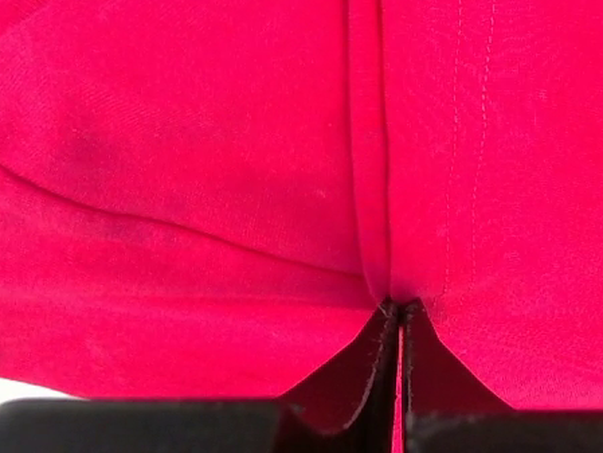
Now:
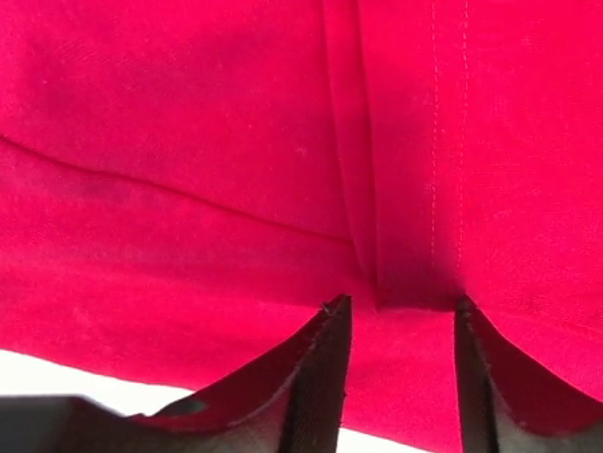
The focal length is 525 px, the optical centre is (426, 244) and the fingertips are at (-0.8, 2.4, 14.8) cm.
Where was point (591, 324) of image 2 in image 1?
[587, 358]
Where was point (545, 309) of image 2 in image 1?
[545, 344]
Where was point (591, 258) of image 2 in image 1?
[591, 298]
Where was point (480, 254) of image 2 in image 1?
[490, 291]
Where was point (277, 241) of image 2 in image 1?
[293, 277]
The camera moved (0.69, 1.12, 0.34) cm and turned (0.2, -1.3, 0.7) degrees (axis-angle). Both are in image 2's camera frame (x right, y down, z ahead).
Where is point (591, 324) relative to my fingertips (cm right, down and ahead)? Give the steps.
Same point in image 1: (587, 358)
Lens distortion: small
Corrected for the turn = (587, 358) rotated by (-0.2, 1.3, -0.7) degrees = (602, 359)
Parallax in y = 359 - 324 = 35 px
Pixels from centre = 359 - 244 = 115 px
Depth = (focal length * move down - pixels from centre * move ahead) / parallax = (525 * 1.12 - 115 * 0.34) / 35 = (588 - 39.1) / 35 = 548.9 / 35 = 15.7 cm
Right of the camera = (x - centre x) * depth / focal length = (591 - 426) * 15.7 / 525 = 4.9 cm
Down from the camera = (y - centre y) * depth / focal length = (324 - 244) * 15.7 / 525 = 2.4 cm
From the fingertips = (right, down, depth) - fingertips = (4.9, 2.4, 15.7) - (-0.8, 2.4, 14.8) = (5.7, 0.0, 0.9) cm
Would closing now pinch that exact spot? no
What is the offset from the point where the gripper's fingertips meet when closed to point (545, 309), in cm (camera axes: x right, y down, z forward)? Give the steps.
Same point in image 1: (545, 344)
Lens distortion: small
Corrected for the turn = (545, 344) rotated by (-0.2, 1.3, -0.7) degrees = (559, 345)
Parallax in y = 345 - 309 = 36 px
Pixels from centre = 345 - 244 = 101 px
Depth = (focal length * move down - pixels from centre * move ahead) / parallax = (525 * 1.12 - 101 * 0.34) / 36 = (588 - 34.34) / 36 = 553.66 / 36 = 15.4 cm
Right of the camera = (x - centre x) * depth / focal length = (545 - 426) * 15.4 / 525 = 3.5 cm
Down from the camera = (y - centre y) * depth / focal length = (309 - 244) * 15.4 / 525 = 1.9 cm
From the fingertips = (right, down, depth) - fingertips = (3.5, 1.9, 15.4) - (-0.8, 2.4, 14.8) = (4.3, -0.5, 0.6) cm
Would closing now pinch that exact spot? maybe
